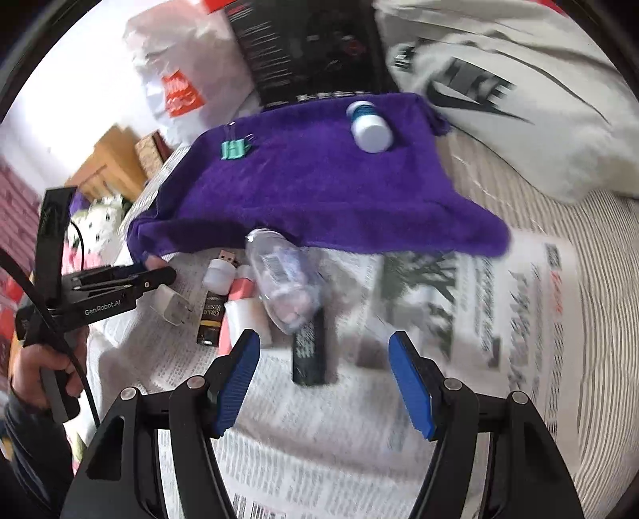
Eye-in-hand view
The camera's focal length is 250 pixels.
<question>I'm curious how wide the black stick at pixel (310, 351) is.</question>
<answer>2 cm</answer>
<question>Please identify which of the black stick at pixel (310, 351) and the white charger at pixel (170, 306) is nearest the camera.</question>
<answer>the black stick</answer>
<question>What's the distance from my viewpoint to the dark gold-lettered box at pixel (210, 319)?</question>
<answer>18 cm</answer>
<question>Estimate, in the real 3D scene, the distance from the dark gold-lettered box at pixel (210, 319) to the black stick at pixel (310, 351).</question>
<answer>9 cm</answer>
